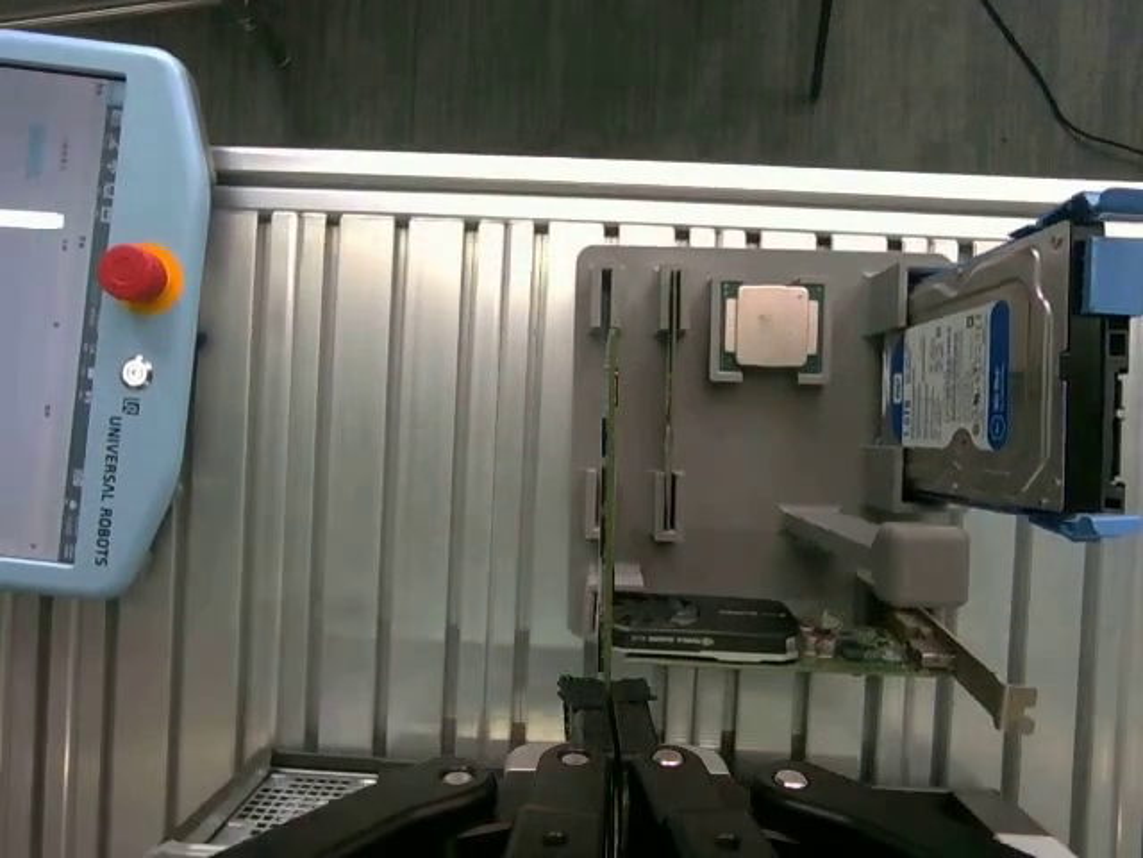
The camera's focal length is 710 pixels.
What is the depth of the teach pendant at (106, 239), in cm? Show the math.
Physical size ~ 29.2 cm
Opposite edges: (106, 43), (106, 594)
Size in pixels = 594 - 43 = 551 px
Distance from the camera = focal length * physical size / size in pixels = 710 * 29.2 / 551 = 37.6 cm
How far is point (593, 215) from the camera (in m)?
0.397
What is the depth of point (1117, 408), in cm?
23.9
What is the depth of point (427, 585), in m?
0.398
